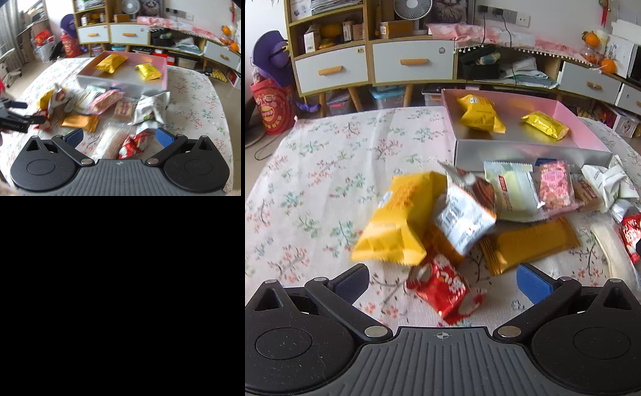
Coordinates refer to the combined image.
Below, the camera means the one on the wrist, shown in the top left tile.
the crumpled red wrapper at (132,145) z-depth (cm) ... 17.5
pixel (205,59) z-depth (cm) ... 77.5
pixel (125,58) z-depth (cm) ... 40.8
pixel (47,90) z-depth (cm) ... 35.8
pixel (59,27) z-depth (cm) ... 127.0
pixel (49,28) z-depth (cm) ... 131.3
